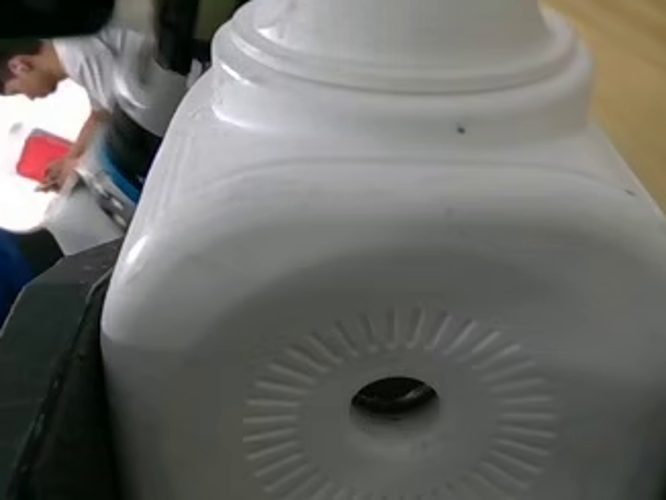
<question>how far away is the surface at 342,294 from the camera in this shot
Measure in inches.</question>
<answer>Depth: 2.7 in.</answer>
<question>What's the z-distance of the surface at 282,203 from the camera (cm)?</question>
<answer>6.5 cm.</answer>
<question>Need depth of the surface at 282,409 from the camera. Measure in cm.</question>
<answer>That's 7.5 cm.</answer>
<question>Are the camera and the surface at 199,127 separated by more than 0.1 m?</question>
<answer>No</answer>
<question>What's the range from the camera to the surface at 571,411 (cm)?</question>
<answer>It's roughly 7.6 cm from the lens.</answer>
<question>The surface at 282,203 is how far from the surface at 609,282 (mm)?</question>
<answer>Just about 29 mm.</answer>
